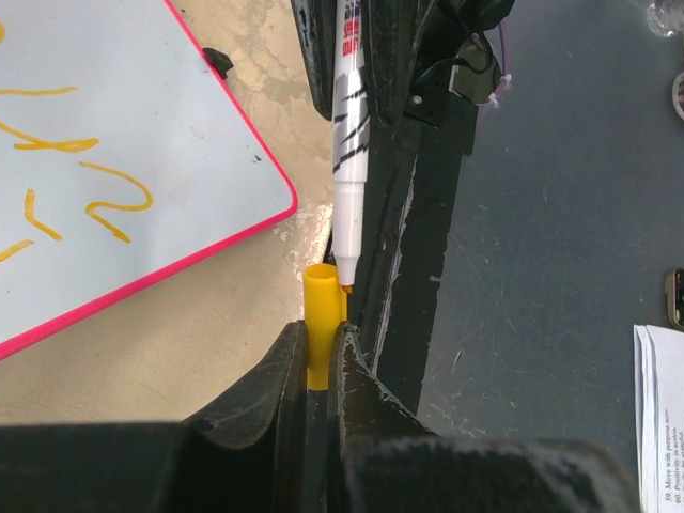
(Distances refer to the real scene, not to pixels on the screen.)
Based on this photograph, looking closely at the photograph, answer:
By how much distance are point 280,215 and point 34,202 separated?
17.1cm

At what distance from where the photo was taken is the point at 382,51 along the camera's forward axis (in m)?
0.114

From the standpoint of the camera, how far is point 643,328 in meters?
0.513

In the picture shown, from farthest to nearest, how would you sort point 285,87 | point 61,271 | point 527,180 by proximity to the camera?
1. point 527,180
2. point 285,87
3. point 61,271

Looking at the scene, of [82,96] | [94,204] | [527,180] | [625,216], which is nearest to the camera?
[94,204]

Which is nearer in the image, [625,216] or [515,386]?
[515,386]

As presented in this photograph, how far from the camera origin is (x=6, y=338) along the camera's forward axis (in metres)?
0.183

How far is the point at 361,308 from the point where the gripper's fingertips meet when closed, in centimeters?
25.4

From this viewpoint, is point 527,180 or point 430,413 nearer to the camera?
point 430,413

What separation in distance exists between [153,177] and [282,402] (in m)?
0.230

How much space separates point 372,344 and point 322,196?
0.460 ft

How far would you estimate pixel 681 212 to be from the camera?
1.956 ft

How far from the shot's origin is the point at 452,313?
0.431 metres

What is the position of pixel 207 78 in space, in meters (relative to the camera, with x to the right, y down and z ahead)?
(-0.108, -0.143, 0.370)

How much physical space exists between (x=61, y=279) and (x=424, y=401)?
30.0cm

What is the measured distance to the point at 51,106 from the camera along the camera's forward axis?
249 millimetres

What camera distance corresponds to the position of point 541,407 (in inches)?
17.41

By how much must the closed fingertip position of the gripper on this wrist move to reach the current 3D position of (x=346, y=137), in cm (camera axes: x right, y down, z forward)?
(0.8, -5.7, -2.8)

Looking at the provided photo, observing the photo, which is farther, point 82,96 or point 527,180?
point 527,180

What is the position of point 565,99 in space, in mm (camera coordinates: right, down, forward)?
(276, -193, 562)

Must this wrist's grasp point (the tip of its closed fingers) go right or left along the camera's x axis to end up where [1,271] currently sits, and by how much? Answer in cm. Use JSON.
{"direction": "left", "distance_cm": 13.8}

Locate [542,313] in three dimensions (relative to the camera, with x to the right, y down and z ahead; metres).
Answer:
(0.207, 0.059, 0.470)

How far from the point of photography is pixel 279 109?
424 millimetres

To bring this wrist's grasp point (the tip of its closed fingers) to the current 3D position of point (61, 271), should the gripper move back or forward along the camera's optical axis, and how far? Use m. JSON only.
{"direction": "forward", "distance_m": 0.064}

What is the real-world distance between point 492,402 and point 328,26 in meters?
0.393

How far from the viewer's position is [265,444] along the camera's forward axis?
0.210 ft

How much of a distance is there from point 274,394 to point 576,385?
1.524 ft
